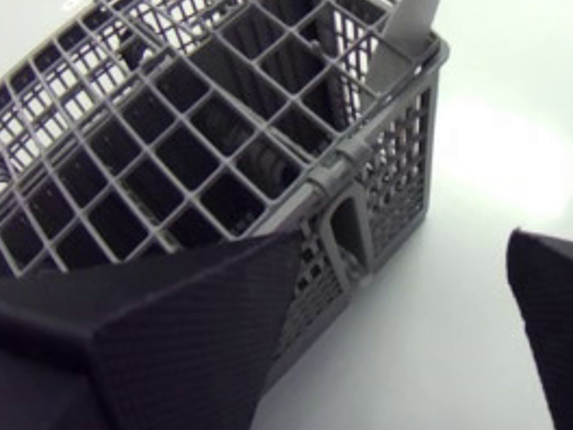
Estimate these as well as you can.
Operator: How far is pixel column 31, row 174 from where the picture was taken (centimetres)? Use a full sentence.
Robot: From the lens, pixel column 31, row 174 is about 16 centimetres away.
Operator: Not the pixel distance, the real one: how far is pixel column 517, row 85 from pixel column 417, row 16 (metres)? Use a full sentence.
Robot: Pixel column 517, row 85 and pixel column 417, row 16 are 0.17 metres apart.
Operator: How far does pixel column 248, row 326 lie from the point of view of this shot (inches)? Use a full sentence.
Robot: The estimated depth of pixel column 248, row 326 from the camera is 3 inches.
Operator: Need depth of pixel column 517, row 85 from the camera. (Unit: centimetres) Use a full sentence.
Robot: Measured from the camera, pixel column 517, row 85 is 27 centimetres away.
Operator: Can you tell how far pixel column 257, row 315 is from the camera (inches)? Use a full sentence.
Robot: Seen from the camera, pixel column 257, row 315 lies at a depth of 3 inches.
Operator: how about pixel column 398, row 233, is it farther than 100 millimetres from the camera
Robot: yes
